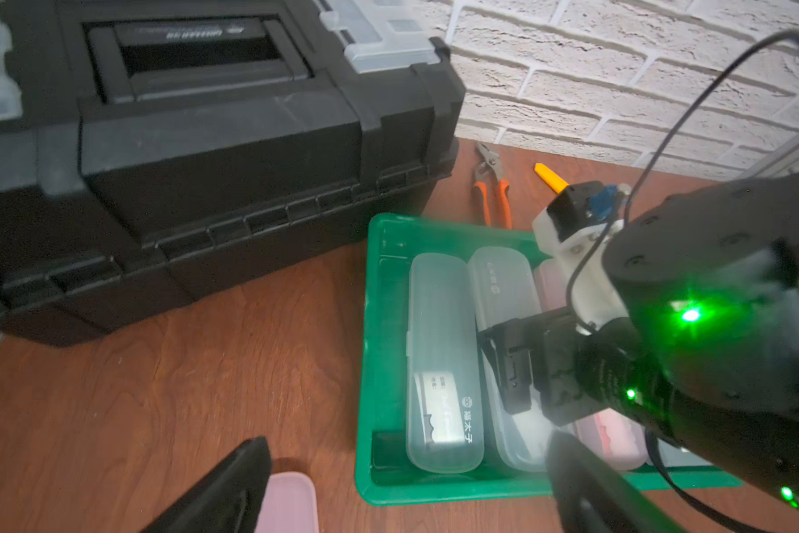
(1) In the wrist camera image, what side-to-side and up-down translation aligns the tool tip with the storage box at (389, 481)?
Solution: left by 1.7 cm / down by 15.5 cm
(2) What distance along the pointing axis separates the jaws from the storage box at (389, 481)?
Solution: 8.1 cm
